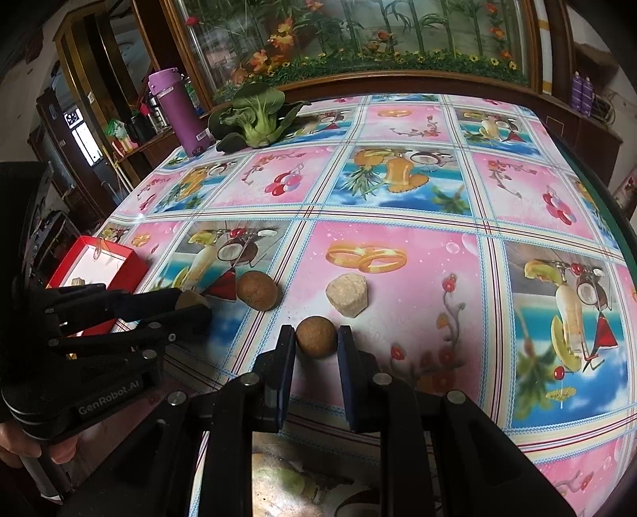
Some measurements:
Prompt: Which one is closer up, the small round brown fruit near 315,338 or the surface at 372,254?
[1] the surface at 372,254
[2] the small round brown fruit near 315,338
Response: 2

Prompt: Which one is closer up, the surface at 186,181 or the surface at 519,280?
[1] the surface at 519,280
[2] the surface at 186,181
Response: 1

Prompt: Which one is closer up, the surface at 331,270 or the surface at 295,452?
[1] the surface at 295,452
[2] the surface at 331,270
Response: 1

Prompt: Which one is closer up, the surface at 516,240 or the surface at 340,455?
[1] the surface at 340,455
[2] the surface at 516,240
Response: 1

